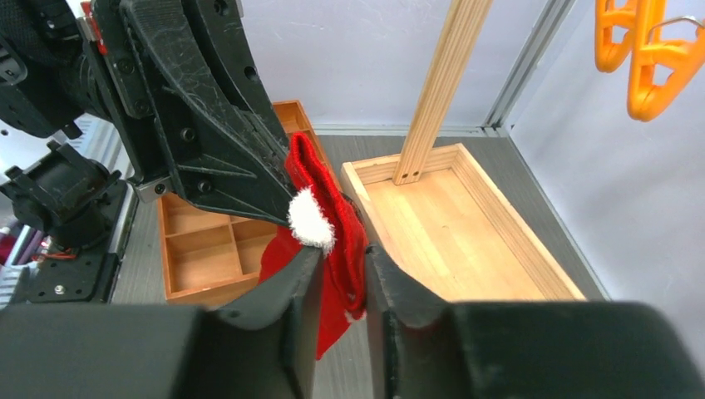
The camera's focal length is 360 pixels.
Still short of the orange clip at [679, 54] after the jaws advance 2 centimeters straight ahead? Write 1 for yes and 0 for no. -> 1
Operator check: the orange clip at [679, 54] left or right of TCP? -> right
